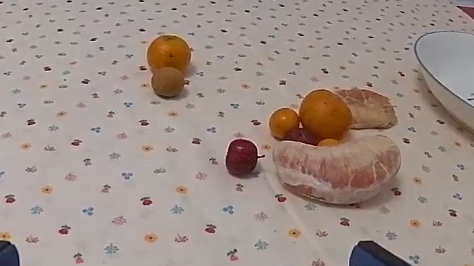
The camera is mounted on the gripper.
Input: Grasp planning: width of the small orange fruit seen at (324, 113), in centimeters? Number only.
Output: 3.9
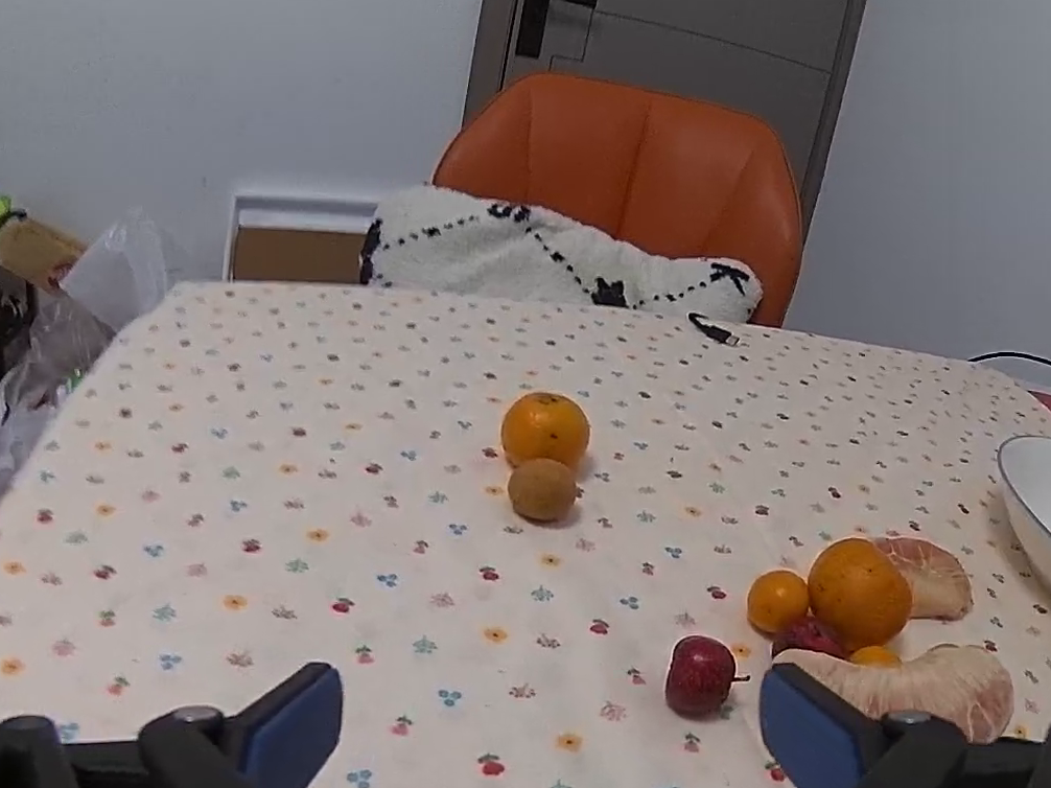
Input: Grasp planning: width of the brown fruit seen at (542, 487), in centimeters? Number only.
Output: 2.6
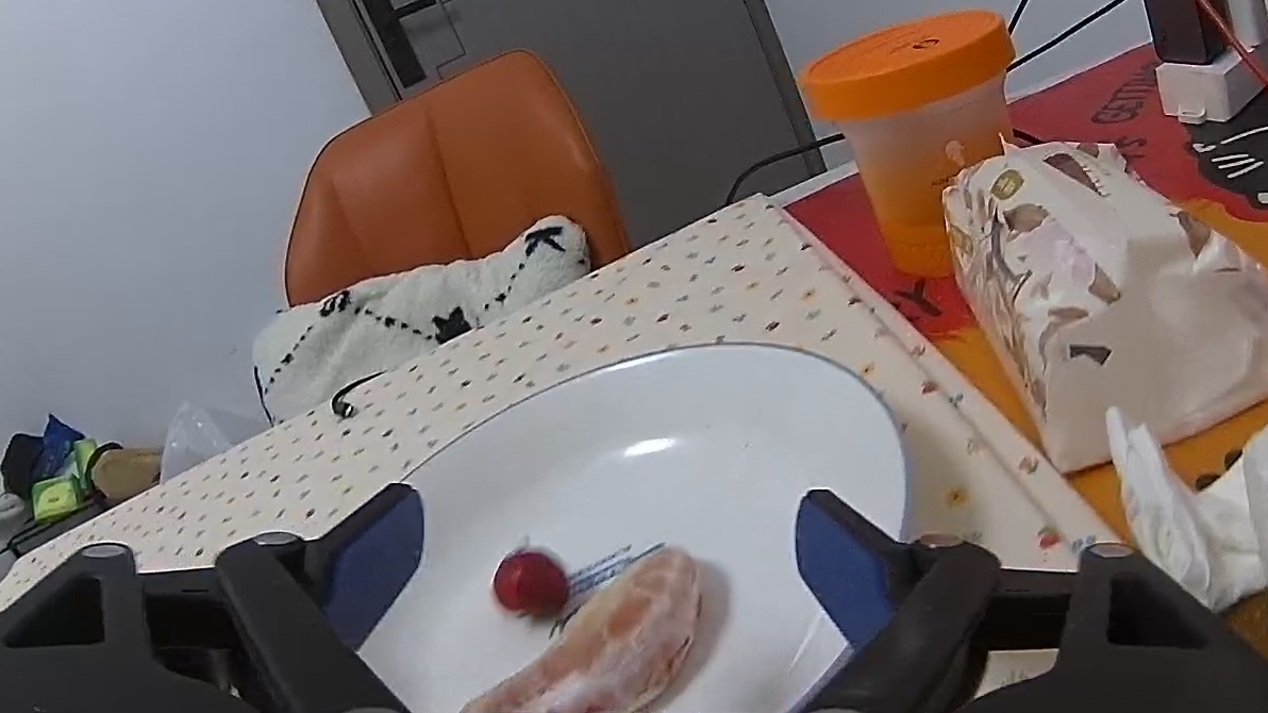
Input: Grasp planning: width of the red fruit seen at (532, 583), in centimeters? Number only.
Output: 2.4
